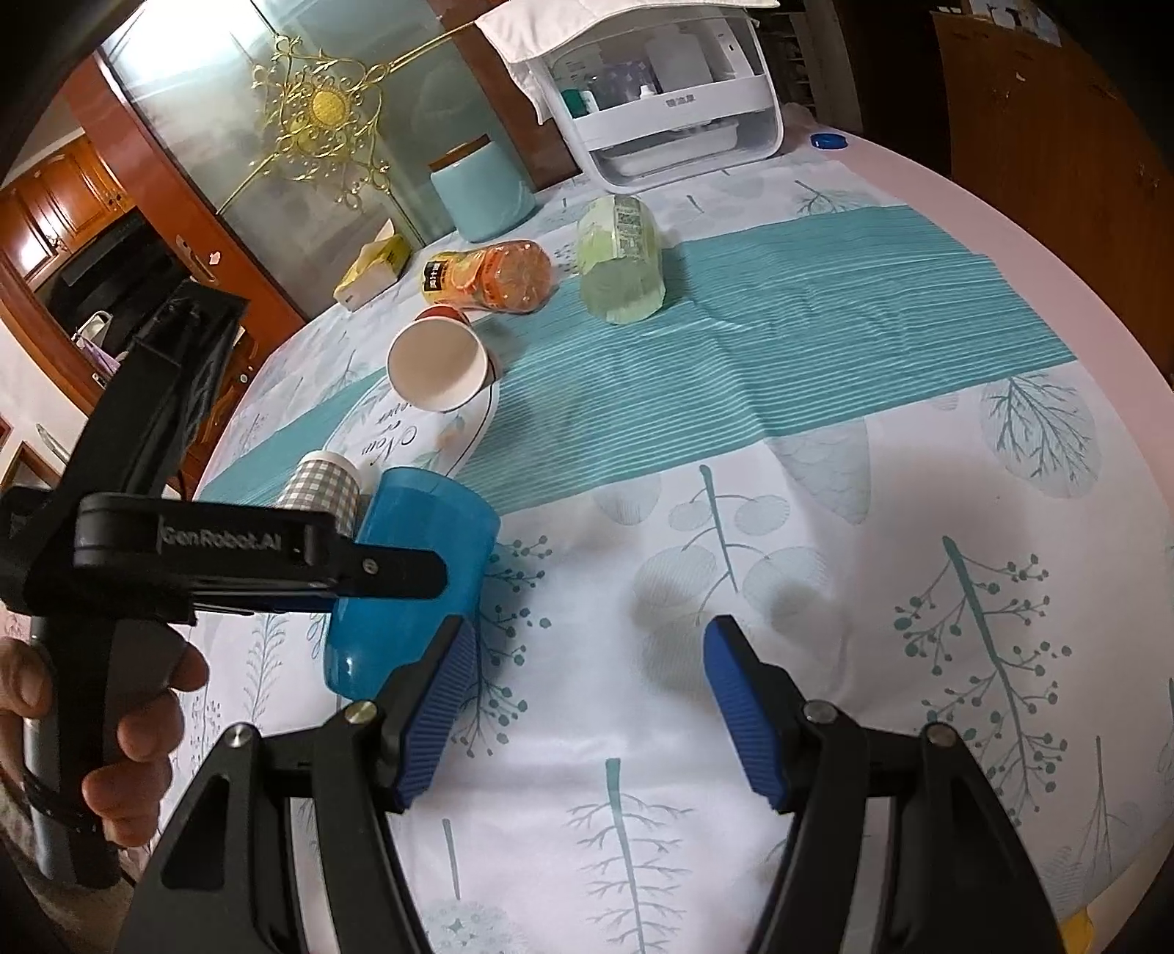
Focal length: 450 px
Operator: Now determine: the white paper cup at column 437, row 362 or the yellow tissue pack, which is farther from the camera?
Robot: The yellow tissue pack is deeper.
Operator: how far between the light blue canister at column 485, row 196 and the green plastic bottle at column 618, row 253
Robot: Roughly 0.341 metres in a straight line.
